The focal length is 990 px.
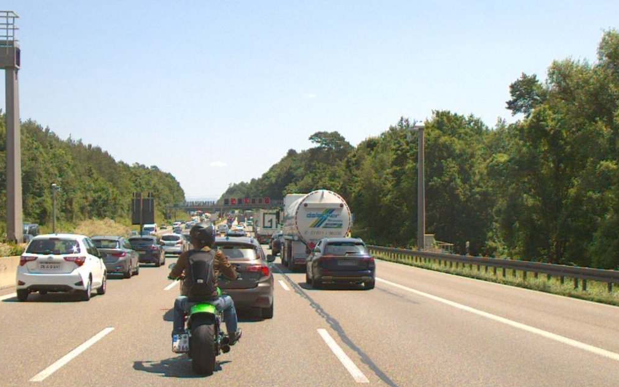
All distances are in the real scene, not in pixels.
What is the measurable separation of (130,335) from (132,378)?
4770 millimetres

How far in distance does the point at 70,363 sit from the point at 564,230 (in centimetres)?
5376

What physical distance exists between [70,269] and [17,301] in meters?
1.44

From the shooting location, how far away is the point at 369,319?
18.7 m

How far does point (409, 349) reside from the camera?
45.1 ft

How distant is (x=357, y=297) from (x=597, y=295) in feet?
21.0

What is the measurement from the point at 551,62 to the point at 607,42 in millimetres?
3202

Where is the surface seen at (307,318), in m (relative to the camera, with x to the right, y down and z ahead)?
(-0.04, 2.23, 18.46)

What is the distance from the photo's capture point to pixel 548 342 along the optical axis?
1474cm

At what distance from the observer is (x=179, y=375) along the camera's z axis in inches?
425

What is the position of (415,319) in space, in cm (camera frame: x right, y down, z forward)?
(198, 226, 1862)

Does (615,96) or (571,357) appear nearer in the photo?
(571,357)

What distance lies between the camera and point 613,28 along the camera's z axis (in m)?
58.1

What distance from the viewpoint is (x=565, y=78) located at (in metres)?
58.2

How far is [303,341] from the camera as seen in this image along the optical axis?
14560 millimetres

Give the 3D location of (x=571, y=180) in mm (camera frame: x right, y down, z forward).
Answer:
(16961, -794, 65075)

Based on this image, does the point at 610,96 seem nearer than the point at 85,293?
No

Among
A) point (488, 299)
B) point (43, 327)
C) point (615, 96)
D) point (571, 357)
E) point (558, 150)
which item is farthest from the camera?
point (558, 150)

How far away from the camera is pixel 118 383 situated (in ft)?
33.2

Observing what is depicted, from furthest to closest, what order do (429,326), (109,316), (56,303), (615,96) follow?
(615,96) > (56,303) > (109,316) > (429,326)

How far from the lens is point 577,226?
63733 mm

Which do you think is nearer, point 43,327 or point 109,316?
point 43,327

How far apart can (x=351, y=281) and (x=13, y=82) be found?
1351 centimetres
